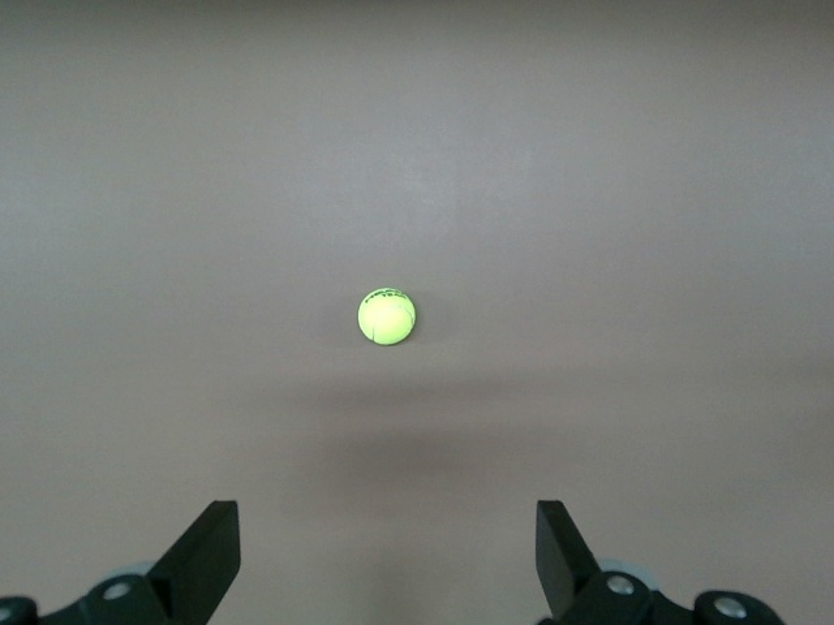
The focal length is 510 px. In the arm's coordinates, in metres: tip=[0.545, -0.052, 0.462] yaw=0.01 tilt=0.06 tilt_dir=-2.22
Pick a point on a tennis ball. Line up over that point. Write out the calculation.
Tennis ball: at (386, 311)
Where the gripper would land: (427, 316)
Error right in the image ≈ -0.045 m
Error up in the image ≈ 0.013 m
Image right, in the arm's axes = (cos(yaw), sin(yaw)) = (cos(0.01), sin(0.01)) = (1.000, 0.010)
Image up, in the arm's axes = (-sin(yaw), cos(yaw)) = (-0.010, 1.000)
Move = error right * image right + error up * image up = -0.045 * (1.000, 0.010) + 0.013 * (-0.010, 1.000) = (-0.045, 0.013) m
Target = tip + move = (0.545, -0.052) + (-0.045, 0.013) = (0.500, -0.039) m
Distance to move = sqrt((-0.045)^2 + 0.013^2) = 0.047 m
Lined up before moving (within 0.02 m)? 0.047 >= 0.02, so no
